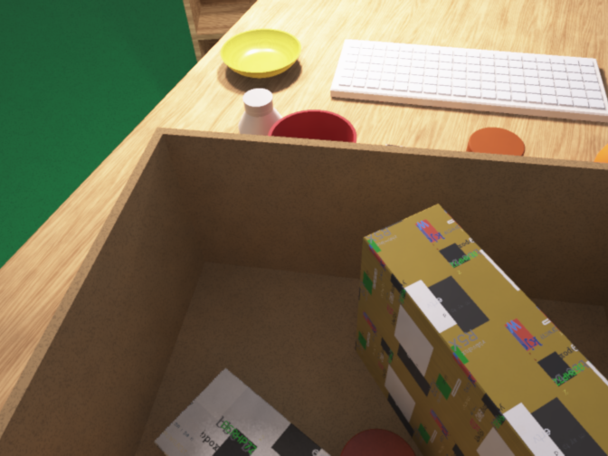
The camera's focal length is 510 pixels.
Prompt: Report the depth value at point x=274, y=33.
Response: Looking through the camera, point x=274, y=33 is about 763 mm away.

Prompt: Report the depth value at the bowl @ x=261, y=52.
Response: Looking through the camera, the bowl @ x=261, y=52 is about 766 mm away.

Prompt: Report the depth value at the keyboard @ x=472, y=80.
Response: Looking through the camera, the keyboard @ x=472, y=80 is about 679 mm away.

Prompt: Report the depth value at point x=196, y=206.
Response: Looking through the camera, point x=196, y=206 is about 453 mm away.

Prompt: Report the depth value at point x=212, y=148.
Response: Looking through the camera, point x=212, y=148 is about 395 mm away.

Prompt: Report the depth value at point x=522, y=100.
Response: Looking through the camera, point x=522, y=100 is about 645 mm away.

